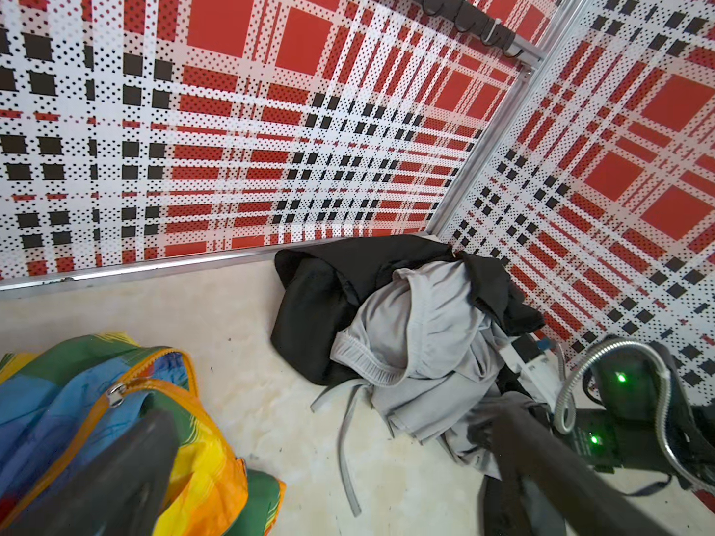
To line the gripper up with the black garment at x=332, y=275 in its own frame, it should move 0.003 metres to the right and 0.204 metres down.
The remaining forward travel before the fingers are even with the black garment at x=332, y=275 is 0.396 metres.
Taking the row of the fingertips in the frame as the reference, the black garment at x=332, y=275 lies above it.
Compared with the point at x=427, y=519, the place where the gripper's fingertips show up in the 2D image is higher.
